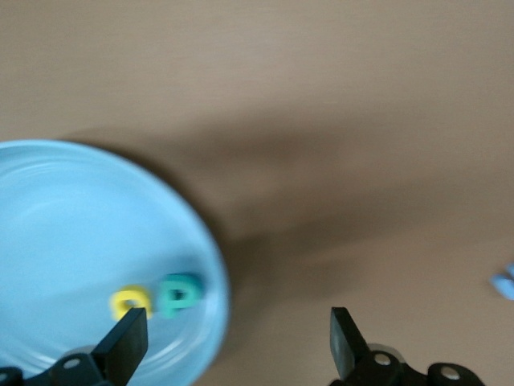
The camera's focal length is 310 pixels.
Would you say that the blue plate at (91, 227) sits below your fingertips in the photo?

no

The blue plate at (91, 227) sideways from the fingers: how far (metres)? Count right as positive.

-0.097

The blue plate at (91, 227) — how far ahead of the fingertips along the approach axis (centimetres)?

3.8

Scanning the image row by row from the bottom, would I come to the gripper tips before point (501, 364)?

no

